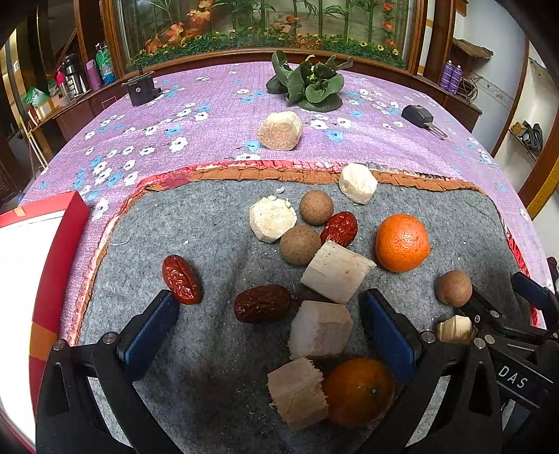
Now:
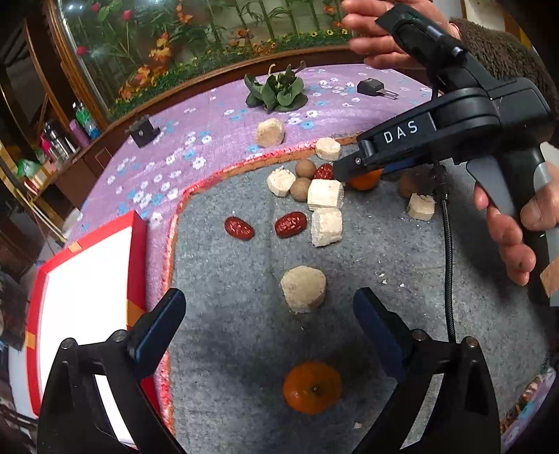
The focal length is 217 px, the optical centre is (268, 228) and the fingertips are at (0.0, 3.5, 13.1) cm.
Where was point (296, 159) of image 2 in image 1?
[305, 183]
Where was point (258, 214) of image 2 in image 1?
[217, 267]
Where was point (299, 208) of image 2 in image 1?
[287, 274]
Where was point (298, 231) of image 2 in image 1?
[270, 319]
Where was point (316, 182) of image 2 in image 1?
[326, 253]
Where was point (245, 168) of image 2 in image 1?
[228, 174]
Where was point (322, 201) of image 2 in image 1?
[327, 289]
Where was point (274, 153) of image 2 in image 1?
[278, 162]
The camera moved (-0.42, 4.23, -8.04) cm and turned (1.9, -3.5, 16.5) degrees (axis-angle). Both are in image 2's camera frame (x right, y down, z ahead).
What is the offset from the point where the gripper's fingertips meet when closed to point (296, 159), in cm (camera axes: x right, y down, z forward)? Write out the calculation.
In image 1: (305, 183)
Lens distortion: too large to triangulate
Estimated depth ≈ 23.6 cm
Right of the camera ≈ 3.1 cm
Down from the camera ≈ -7.9 cm
From the fingertips = (right, down, depth) - fingertips = (3.1, -7.9, 23.6) - (0.0, 3.5, 13.1) = (3.1, -11.4, 10.5) cm
Would the fingertips close on that exact spot? no
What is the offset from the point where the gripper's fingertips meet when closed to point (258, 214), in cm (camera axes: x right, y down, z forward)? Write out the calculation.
In image 1: (217, 267)
Lens distortion: small
Without the rotation = (217, 267) rotated by (-1.9, 3.5, -16.5) degrees = (244, 285)
Parallax in y = 285 - 214 = 71 px
Pixels from centre = 285 - 228 = 57 px
Depth = (focal length · move down - pixels from centre · move ahead) / parallax = (217 · 4.23 - 57 · (-8.04)) / 71 = (917.91 - (-458.28)) / 71 = 1376.19 / 71 = 19.4 cm
Right of the camera = (x - centre x) · depth / focal length = (258 - 268) · 19.4 / 217 = -0.9 cm
Down from the camera = (y - centre y) · depth / focal length = (214 - 228) · 19.4 / 217 = -1.3 cm
From the fingertips = (right, down, depth) - fingertips = (-0.9, -1.3, 19.4) - (0.0, 3.5, 13.1) = (-0.9, -4.8, 6.3) cm
Would the fingertips close on that exact spot? no
